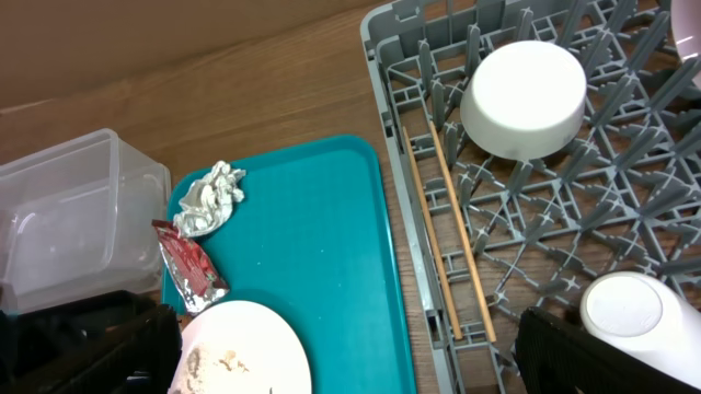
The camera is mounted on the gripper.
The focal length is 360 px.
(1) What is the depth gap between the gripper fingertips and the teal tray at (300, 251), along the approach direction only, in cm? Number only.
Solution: 29.4
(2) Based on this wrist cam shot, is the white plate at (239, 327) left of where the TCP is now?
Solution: yes
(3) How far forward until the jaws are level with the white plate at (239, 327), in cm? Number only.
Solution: 24.1
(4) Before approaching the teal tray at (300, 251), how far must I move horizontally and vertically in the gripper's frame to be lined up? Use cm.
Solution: 5.9 left, then 17.0 down
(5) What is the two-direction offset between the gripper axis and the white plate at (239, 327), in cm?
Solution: 12.8 left, then 24.2 down
